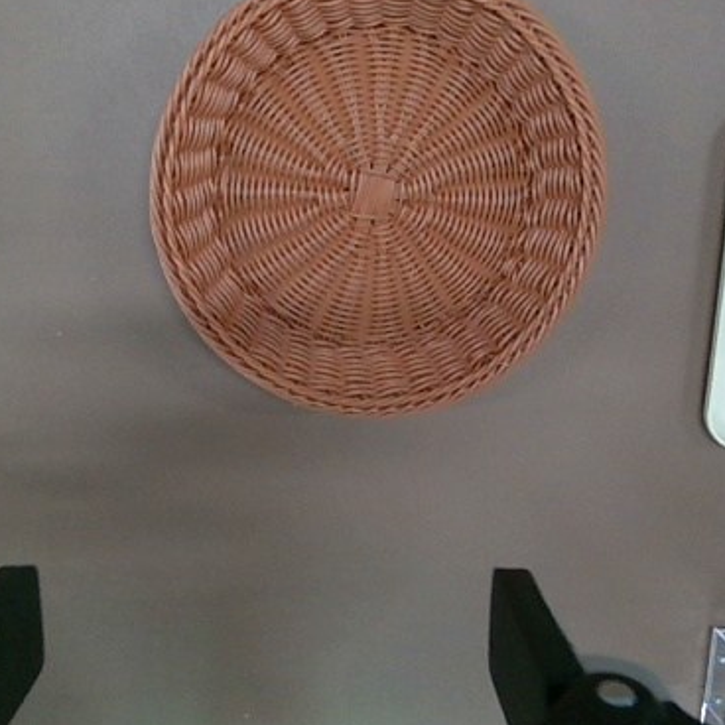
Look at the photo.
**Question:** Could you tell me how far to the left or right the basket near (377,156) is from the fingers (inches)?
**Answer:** Right 1.9 in

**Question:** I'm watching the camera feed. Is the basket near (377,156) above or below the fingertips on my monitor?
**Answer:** Above

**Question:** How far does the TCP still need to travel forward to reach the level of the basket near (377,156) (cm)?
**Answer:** 38.7 cm

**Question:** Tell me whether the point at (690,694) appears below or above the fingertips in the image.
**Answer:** Below

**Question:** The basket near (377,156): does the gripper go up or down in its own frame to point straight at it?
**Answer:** Up

